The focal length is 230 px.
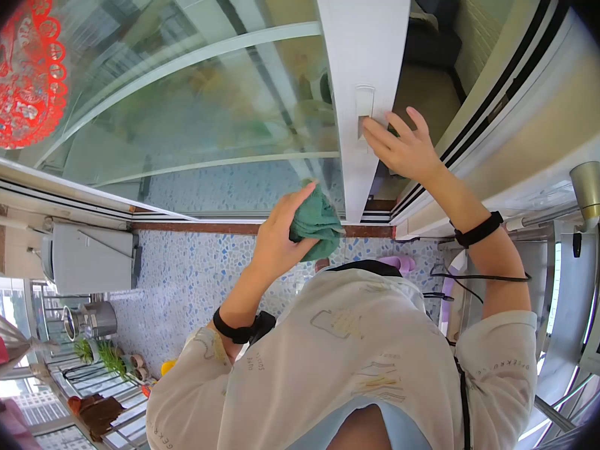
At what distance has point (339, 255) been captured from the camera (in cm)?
139.6

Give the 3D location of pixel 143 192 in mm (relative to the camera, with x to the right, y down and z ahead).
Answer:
(-1375, -282, 1678)

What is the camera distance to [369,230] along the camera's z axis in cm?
138.3

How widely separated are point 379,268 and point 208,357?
0.376 metres

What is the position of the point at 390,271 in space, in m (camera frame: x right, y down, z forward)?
(0.201, 0.103, 0.476)

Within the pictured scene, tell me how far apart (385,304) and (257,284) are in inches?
8.87

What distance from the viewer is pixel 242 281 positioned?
33.3 centimetres

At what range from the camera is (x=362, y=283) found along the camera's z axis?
43.8 centimetres

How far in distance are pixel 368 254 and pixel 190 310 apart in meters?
1.374

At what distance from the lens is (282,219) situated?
292mm

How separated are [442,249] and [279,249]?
4.547 feet

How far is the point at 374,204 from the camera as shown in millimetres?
1530

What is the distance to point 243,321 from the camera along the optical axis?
33.7cm

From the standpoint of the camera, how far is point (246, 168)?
5.310 ft

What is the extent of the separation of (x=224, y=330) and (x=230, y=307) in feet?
0.162

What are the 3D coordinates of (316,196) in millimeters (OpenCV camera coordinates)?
(21, -37, 302)

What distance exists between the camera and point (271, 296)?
4.681 ft
